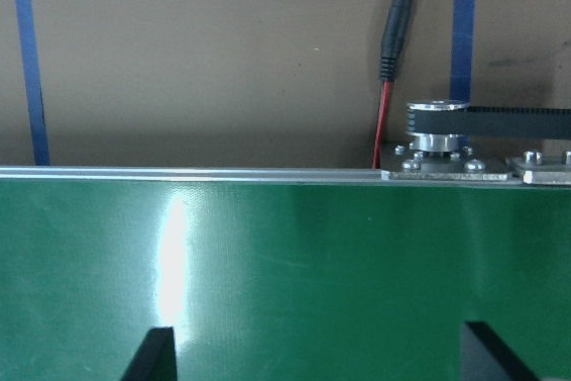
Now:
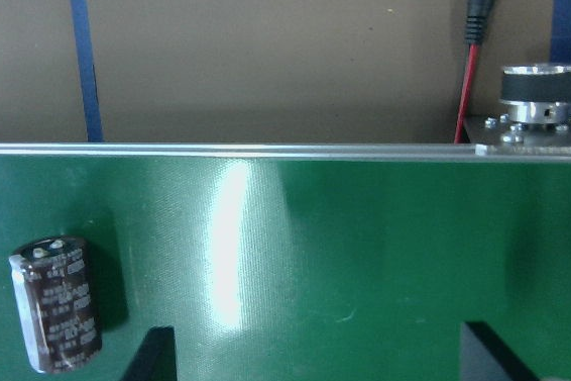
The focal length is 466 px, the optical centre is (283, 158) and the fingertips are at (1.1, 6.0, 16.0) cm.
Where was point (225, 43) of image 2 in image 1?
[169, 74]
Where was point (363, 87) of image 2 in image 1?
[294, 116]
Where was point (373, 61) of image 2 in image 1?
[302, 93]
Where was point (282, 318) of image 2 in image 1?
[243, 324]
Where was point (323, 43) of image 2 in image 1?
[258, 76]
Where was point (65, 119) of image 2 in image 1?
[12, 142]
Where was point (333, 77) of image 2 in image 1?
[267, 106]
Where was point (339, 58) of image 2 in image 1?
[272, 89]
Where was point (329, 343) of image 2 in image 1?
[287, 344]
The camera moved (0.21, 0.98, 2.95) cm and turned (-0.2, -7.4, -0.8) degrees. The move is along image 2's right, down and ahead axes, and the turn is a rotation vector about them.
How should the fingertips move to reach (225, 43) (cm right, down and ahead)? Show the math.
Match in image 1: (169, 74)
Lens distortion: small
Without the rotation = (169, 74) rotated by (0.2, 7.4, 0.8) degrees = (232, 73)
Disparity in y = 73 - 43 = 30 px
Pixels from centre = 73 - 158 = -85 px
Depth = (focal length * move down - pixels from centre * move ahead) / disparity = (466 * 0.98 - (-85) * 2.95) / 30 = (456.68 - (-250.75)) / 30 = 707.43 / 30 = 23.6 cm
Right of the camera = (x - centre x) * depth / focal length = (225 - 283) * 23.6 / 466 = -2.9 cm
Down from the camera = (y - centre y) * depth / focal length = (43 - 158) * 23.6 / 466 = -5.8 cm
Offset = (right, down, depth) - fingertips = (-2.9, -5.8, 23.6) - (1.1, 6.0, 16.0) = (-4.0, -11.8, 7.6) cm
Would closing now pinch that exact spot? no
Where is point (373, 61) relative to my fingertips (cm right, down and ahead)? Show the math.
Match in image 1: (302, 93)
Lens distortion: small
Without the rotation = (302, 93) rotated by (0.2, 7.4, 0.8) degrees = (364, 91)
Disparity in y = 91 - 61 = 30 px
Pixels from centre = 91 - 158 = -67 px
Depth = (focal length * move down - pixels from centre * move ahead) / disparity = (466 * 0.98 - (-67) * 2.95) / 30 = (456.68 - (-197.65)) / 30 = 654.33 / 30 = 21.8 cm
Right of the camera = (x - centre x) * depth / focal length = (373 - 283) * 21.8 / 466 = 4.2 cm
Down from the camera = (y - centre y) * depth / focal length = (61 - 158) * 21.8 / 466 = -4.5 cm
Offset = (right, down, depth) - fingertips = (4.2, -4.5, 21.8) - (1.1, 6.0, 16.0) = (3.1, -10.5, 5.8) cm
Would closing now pinch that exact spot? no
